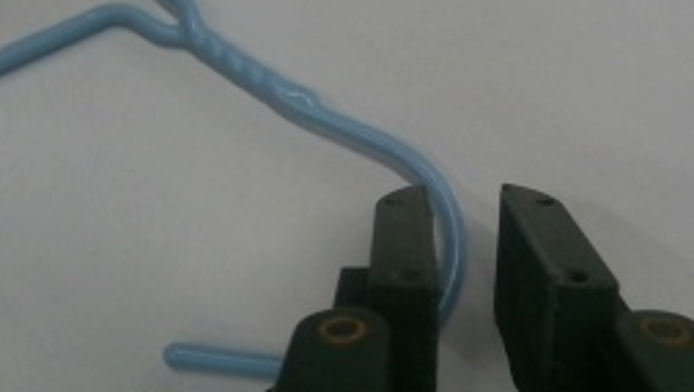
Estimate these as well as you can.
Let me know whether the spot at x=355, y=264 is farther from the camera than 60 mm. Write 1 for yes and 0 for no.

1

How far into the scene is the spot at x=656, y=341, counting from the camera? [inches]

2.5 in

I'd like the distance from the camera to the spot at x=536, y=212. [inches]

3.3 in

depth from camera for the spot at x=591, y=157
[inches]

4.6 in

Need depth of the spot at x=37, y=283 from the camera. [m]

0.122 m

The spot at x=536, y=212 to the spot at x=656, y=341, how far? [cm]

2.7 cm

